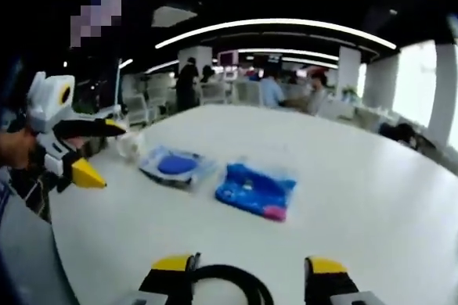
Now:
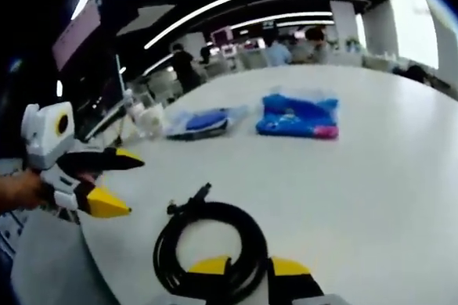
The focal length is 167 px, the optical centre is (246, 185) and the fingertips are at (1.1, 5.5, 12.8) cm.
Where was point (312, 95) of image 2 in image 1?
[275, 171]
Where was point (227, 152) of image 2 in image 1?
[184, 212]
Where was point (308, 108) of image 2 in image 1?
[267, 183]
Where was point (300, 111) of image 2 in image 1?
[258, 185]
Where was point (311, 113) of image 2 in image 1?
[268, 190]
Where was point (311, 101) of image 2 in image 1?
[271, 178]
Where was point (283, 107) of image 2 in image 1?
[244, 177]
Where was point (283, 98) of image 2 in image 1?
[245, 170]
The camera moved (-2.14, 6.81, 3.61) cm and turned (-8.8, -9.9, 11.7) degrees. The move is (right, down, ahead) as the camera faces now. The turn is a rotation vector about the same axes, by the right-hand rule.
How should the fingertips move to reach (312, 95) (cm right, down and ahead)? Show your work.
In image 1: (275, 171)
Lens distortion: too large to triangulate
Depth by eye: about 23.1 cm
Right of the camera: about 10.9 cm
Down from the camera: about -14.8 cm
Offset = (right, down, depth) - fingertips = (10.9, -14.8, 23.1) - (1.1, 5.5, 12.8) = (9.8, -20.3, 10.3) cm
Would closing now pinch that exact spot? no
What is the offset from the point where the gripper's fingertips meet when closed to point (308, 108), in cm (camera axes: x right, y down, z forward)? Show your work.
In image 1: (267, 183)
Lens distortion: too large to triangulate
Depth by eye: about 23.7 cm
Right of the camera: about 10.0 cm
Down from the camera: about -12.5 cm
Offset = (right, down, depth) - fingertips = (10.0, -12.5, 23.7) - (1.1, 5.5, 12.8) = (8.9, -18.0, 10.9) cm
Would closing now pinch that exact spot? no
